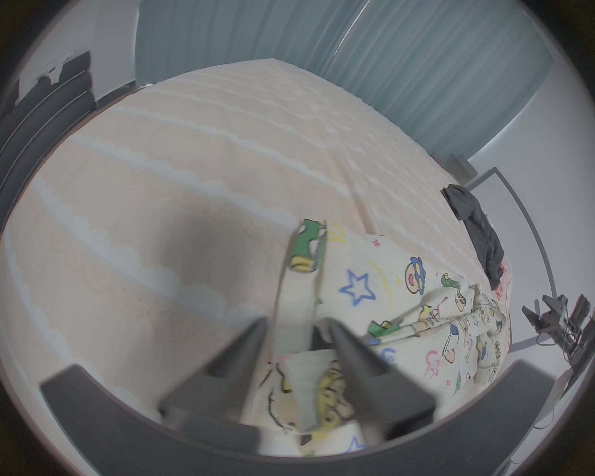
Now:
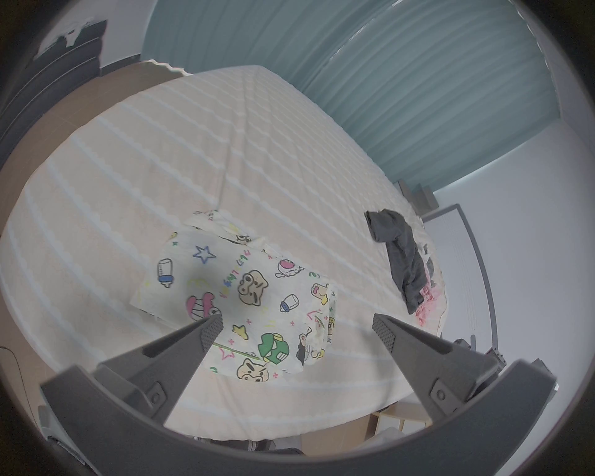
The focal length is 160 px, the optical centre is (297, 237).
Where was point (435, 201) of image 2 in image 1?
[472, 168]
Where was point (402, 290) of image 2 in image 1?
[484, 266]
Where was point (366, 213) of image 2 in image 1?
[443, 191]
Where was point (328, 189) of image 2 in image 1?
[411, 170]
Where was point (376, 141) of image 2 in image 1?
[404, 117]
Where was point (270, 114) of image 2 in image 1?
[321, 95]
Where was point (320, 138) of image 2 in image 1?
[370, 118]
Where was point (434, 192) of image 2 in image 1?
[469, 160]
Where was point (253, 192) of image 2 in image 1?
[374, 177]
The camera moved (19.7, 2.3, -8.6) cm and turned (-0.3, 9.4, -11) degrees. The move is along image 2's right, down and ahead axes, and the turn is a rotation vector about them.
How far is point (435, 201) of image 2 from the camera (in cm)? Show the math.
In image 1: (472, 168)
Lens distortion: too large to triangulate
Depth: about 138.5 cm
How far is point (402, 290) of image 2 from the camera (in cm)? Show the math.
In image 1: (484, 266)
Lens distortion: too large to triangulate
Depth: about 60.2 cm
